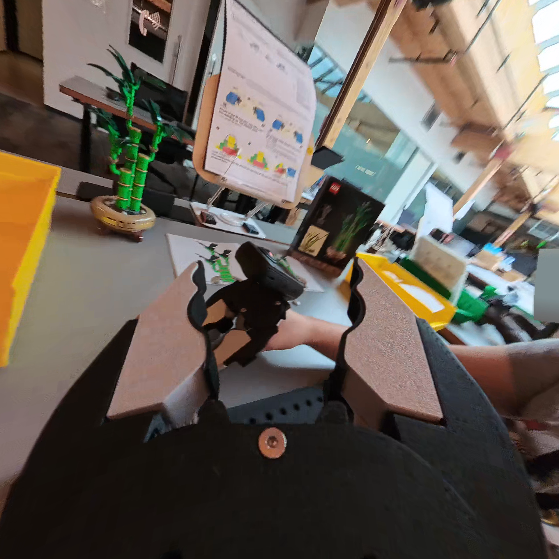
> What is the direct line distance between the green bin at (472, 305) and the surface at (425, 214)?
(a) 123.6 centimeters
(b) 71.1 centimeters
b
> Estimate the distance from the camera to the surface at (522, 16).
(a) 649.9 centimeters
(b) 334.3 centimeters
b
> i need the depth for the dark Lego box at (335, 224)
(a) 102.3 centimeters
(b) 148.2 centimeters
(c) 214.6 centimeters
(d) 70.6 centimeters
d
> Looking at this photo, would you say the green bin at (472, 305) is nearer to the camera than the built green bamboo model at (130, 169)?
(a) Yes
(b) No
b
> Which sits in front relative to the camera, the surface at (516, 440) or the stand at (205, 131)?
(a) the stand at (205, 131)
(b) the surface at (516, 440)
b
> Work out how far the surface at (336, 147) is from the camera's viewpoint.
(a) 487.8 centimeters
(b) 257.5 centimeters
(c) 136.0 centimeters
a
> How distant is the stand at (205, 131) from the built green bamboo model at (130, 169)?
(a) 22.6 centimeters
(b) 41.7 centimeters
a
